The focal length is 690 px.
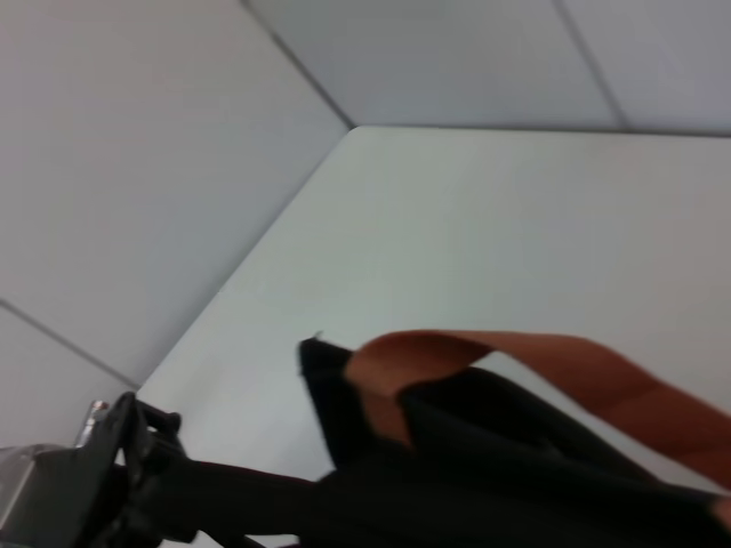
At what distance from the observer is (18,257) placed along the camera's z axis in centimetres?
74.7

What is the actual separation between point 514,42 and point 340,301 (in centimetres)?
26.7

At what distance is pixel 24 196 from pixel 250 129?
26.7 cm

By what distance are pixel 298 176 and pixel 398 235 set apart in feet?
0.994

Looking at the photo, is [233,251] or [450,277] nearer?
[450,277]

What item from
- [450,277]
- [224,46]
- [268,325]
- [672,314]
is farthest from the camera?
[224,46]

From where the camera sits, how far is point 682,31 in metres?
0.427

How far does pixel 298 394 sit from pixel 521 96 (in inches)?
12.53

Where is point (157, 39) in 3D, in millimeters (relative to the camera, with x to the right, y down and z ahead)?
(-239, -262, 773)

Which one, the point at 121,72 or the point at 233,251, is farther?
the point at 233,251

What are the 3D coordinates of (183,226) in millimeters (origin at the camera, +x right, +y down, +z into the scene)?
(-230, -60, 841)

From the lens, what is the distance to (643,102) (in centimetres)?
50.2

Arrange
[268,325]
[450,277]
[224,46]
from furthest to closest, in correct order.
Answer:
1. [224,46]
2. [268,325]
3. [450,277]

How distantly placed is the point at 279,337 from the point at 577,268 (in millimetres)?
305

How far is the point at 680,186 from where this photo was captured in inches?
18.50

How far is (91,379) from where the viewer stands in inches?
32.44

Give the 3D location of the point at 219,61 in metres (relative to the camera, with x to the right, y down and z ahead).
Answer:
(-0.180, -0.252, 0.818)

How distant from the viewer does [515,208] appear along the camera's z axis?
56.5cm

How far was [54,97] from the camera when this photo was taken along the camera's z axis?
728 mm

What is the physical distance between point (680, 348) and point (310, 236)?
1.455 feet

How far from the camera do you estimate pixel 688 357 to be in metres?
0.390

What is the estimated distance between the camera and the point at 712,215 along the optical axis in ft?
1.438

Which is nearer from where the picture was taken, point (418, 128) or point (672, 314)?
point (672, 314)
